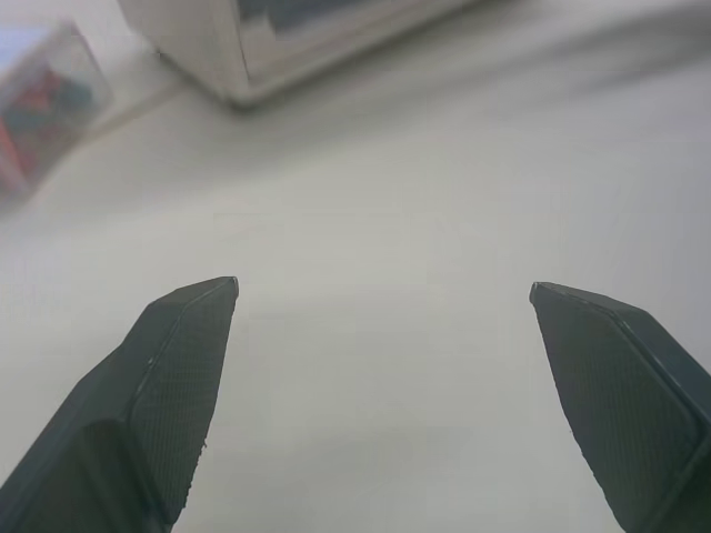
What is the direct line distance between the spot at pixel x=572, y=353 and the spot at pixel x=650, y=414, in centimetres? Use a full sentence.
The segment joining the spot at pixel x=572, y=353 and the spot at pixel x=650, y=414 has a length of 2.1 cm.
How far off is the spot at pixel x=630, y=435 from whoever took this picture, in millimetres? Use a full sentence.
The spot at pixel x=630, y=435 lies at roughly 67 mm from the camera.
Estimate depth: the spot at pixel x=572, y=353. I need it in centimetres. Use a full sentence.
The distance from the camera to the spot at pixel x=572, y=353 is 8.4 cm.
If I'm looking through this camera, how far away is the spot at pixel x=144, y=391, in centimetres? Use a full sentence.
In camera coordinates, the spot at pixel x=144, y=391 has a depth of 6.1 cm.
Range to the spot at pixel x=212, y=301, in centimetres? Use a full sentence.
The range from the camera to the spot at pixel x=212, y=301 is 8.7 cm.
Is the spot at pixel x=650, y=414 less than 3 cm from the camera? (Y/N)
N
